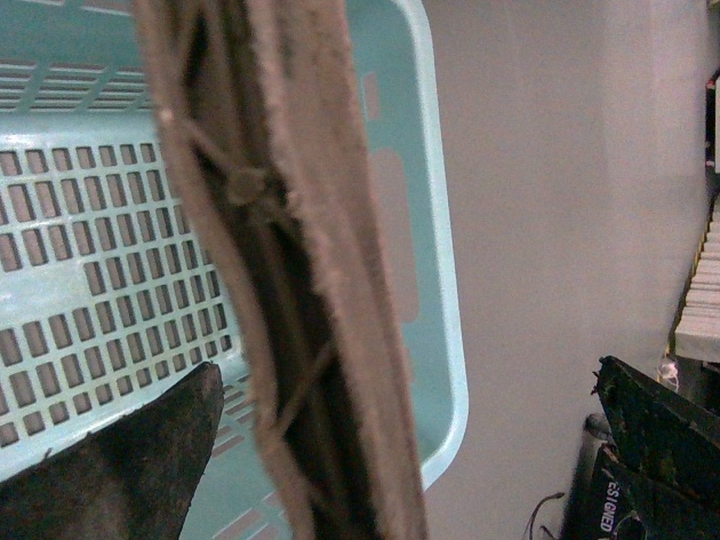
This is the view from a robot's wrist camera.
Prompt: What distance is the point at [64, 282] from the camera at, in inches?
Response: 11.4

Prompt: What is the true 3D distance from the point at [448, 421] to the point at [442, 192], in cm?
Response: 14.5

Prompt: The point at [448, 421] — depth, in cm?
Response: 29.1

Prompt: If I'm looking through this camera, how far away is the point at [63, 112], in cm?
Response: 27.4

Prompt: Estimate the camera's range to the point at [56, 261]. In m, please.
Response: 0.286

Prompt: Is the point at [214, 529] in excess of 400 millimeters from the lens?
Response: No

